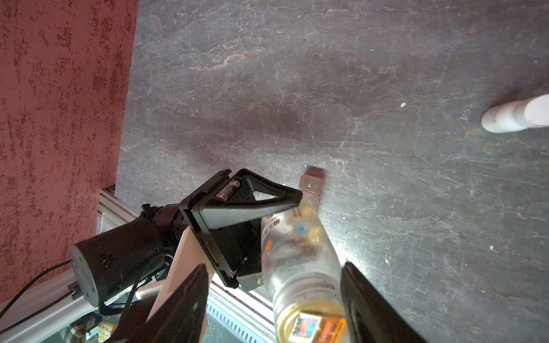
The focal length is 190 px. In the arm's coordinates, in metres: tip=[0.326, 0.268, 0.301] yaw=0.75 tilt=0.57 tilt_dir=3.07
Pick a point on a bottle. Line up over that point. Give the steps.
Bottle: at (300, 262)
Spot straight below the gripper: (283, 256)
Gap right in the image ≈ 0.010 m
Gap up in the image ≈ -0.001 m
Image right, in the arm's axes = (cos(yaw), sin(yaw)) = (cos(0.75), sin(0.75)) = (0.732, 0.682)
Image up, in the arm's axes = (-sin(yaw), cos(yaw)) = (-0.682, 0.732)
Move = gap right · image right + gap up · image up = 0.010 · (0.732, 0.682) + (-0.001) · (-0.682, 0.732) = (0.008, 0.006) m
New position = tip + move = (0.326, 0.268) + (0.008, 0.006) = (0.334, 0.274) m
Length of the move = √(0.008² + 0.006²) = 0.010 m
Lined up before the move (within 0.02 m)? 0.010 < 0.02, so yes
